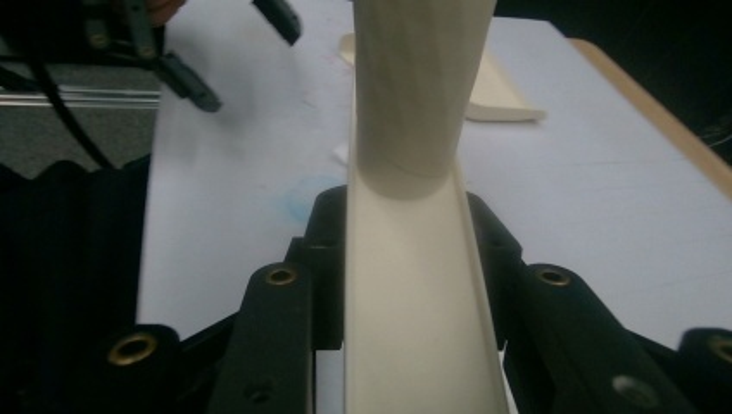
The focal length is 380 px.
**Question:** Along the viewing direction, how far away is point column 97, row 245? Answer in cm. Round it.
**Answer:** The camera sees point column 97, row 245 at a depth of 25 centimeters.

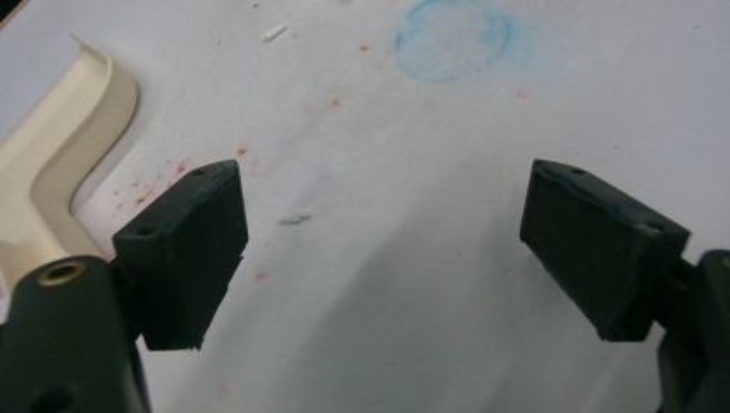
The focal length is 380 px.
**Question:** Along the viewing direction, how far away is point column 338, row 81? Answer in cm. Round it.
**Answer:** The camera sees point column 338, row 81 at a depth of 16 centimeters.

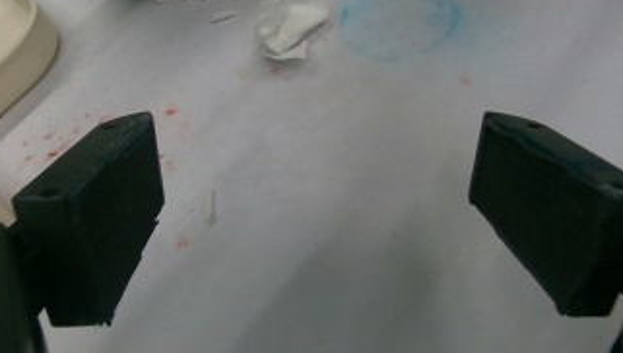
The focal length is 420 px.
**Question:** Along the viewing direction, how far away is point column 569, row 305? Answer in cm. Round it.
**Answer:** The camera sees point column 569, row 305 at a depth of 8 centimeters.

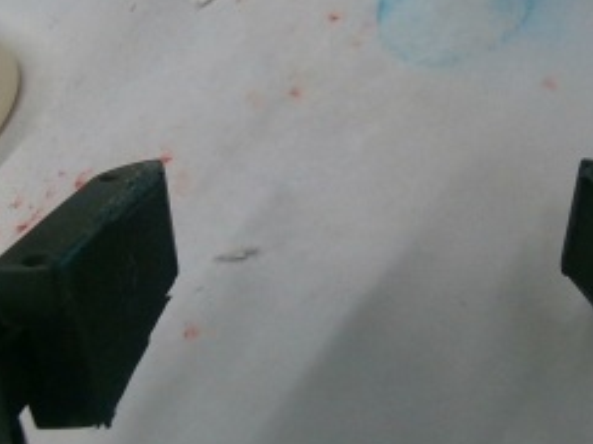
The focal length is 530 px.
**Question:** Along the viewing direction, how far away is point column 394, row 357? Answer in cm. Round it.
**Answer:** The camera sees point column 394, row 357 at a depth of 11 centimeters.

